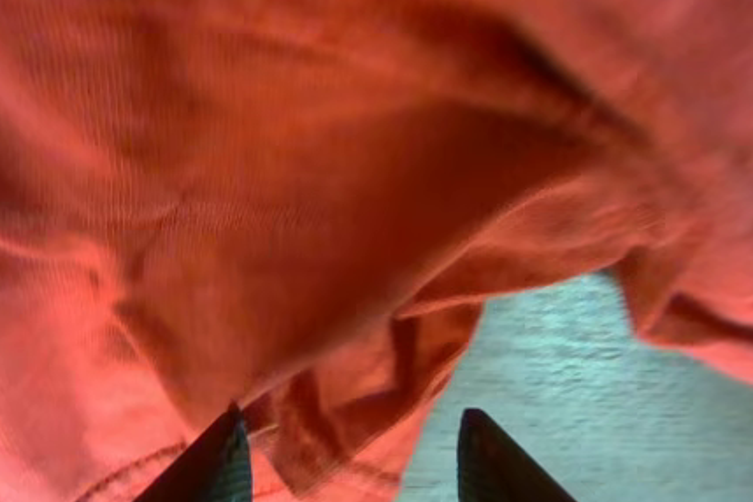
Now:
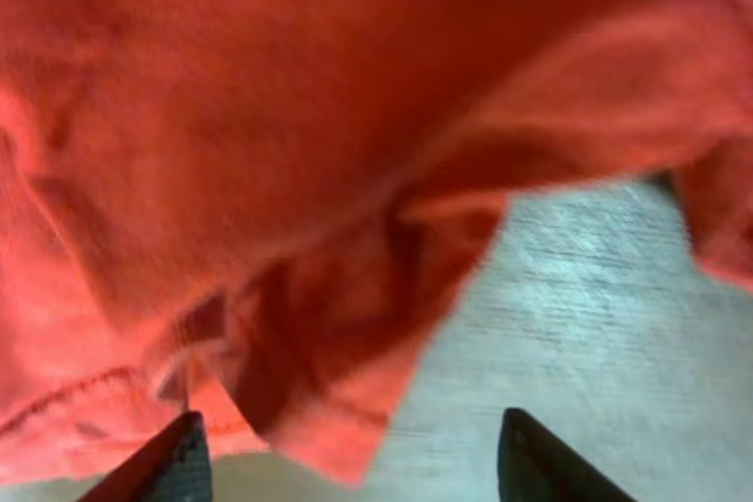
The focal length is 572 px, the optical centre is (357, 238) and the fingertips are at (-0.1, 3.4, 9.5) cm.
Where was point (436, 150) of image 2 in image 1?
[423, 273]
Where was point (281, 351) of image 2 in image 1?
[312, 429]
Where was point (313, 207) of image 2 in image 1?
[335, 320]
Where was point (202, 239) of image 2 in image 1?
[248, 344]
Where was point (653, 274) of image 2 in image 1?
[609, 342]
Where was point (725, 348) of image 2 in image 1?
[678, 397]
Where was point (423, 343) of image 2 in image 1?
[425, 412]
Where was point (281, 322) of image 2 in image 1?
[312, 404]
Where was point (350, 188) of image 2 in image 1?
[361, 305]
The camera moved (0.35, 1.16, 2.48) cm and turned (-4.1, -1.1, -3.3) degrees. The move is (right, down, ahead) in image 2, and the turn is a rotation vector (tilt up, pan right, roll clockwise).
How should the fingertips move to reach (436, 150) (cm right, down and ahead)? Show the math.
Same point in image 1: (423, 273)
Lens distortion: small
With the camera's turn undone = (423, 273) rotated by (4.1, 1.1, 3.3) degrees = (433, 236)
Shift in y = 236 - 150 = 86 px
Pixels from centre = 236 - 238 = -2 px
Depth = (focal length * move down - pixels from centre * move ahead) / shift = (572 * 1.16 - (-2) * 2.48) / 86 = (663.52 - (-4.96)) / 86 = 668.48 / 86 = 7.8 cm
Right of the camera = (x - centre x) * depth / focal length = (436 - 357) * 7.8 / 572 = 1.1 cm
Down from the camera = (y - centre y) * depth / focal length = (150 - 238) * 7.8 / 572 = -1.2 cm
From the fingertips = (right, down, depth) - fingertips = (1.1, -1.2, 7.8) - (-0.1, 3.4, 9.5) = (1.2, -4.6, -1.7) cm
If I closed now, would that point be between the fingertips? no
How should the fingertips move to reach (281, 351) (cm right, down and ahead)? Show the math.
Same point in image 1: (312, 429)
Lens distortion: small
With the camera's turn undone = (312, 429) rotated by (4.1, 1.1, 3.3) degrees = (314, 382)
Shift in x = 314 - 281 = 33 px
Pixels from centre = 314 - 357 = -43 px
Depth = (focal length * move right - pixels from centre * move ahead) / shift = (572 * 0.35 - (-43) * 2.48) / 33 = (200.2 - (-106.64)) / 33 = 306.84 / 33 = 9.3 cm
Right of the camera = (x - centre x) * depth / focal length = (281 - 357) * 9.3 / 572 = -1.2 cm
Down from the camera = (y - centre y) * depth / focal length = (351 - 238) * 9.3 / 572 = 1.8 cm
From the fingertips = (right, down, depth) - fingertips = (-1.2, 1.8, 9.3) - (-0.1, 3.4, 9.5) = (-1.1, -1.6, -0.2) cm
If I closed now, would that point be between the fingertips? maybe
